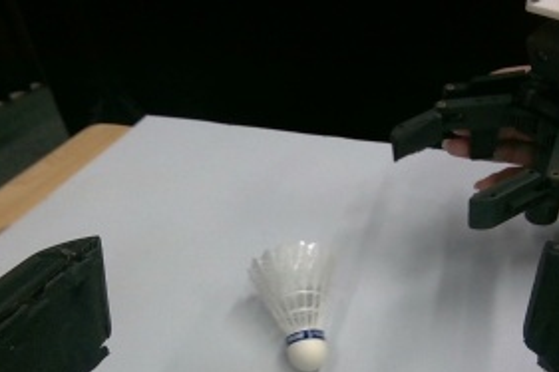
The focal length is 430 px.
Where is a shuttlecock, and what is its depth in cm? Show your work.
Location: (297, 299)
Opposite edges: (289, 243), (289, 363)
Apparent span = 363 - 243 = 120 px
Real span ≈ 7.9 cm
Distance from the camera = focal length × real span / apparent span = 430 × 7.9 / 120 = 28.3 cm
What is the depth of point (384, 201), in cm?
42.3
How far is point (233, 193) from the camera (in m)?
0.445
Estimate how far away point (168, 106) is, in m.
1.119
